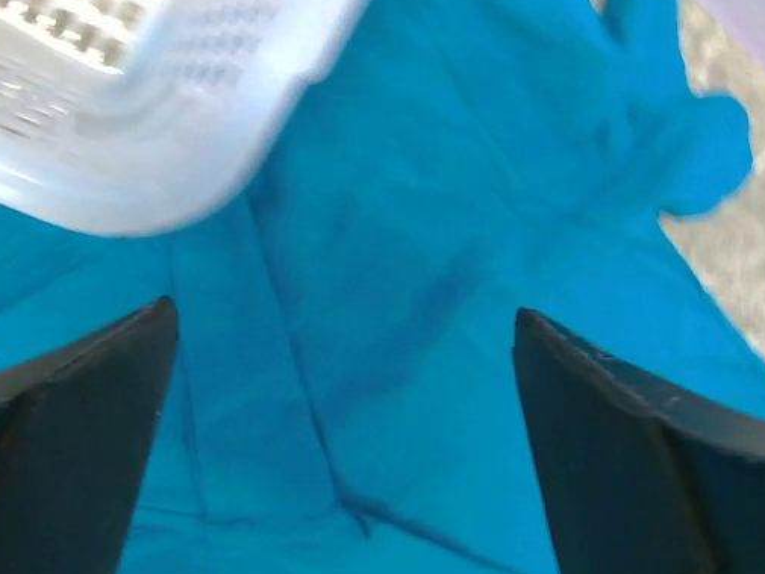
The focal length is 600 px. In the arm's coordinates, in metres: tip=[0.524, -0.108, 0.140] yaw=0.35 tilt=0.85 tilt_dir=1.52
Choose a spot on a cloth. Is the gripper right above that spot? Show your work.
Cloth: pixel (493, 152)
Going straight down, the gripper lands at: (245, 257)
Error right in the picture ≈ 0.122 m
Error up in the picture ≈ 0.048 m
Picture right, in the arm's axes = (cos(yaw), sin(yaw)) = (cos(0.35), sin(0.35)) = (0.939, 0.343)
Picture up, in the arm's axes = (-sin(yaw), cos(yaw)) = (-0.343, 0.939)
Move = error right · picture right + error up · picture up = 0.122 · (0.939, 0.343) + 0.048 · (-0.343, 0.939) = (0.098, 0.087) m
New position = tip + move = (0.524, -0.108) + (0.098, 0.087) = (0.622, -0.021) m
Length of the move = √(0.098² + 0.087²) = 0.131 m
Lined up (within 0.02 m)? 0.131 ≥ 0.02, so no
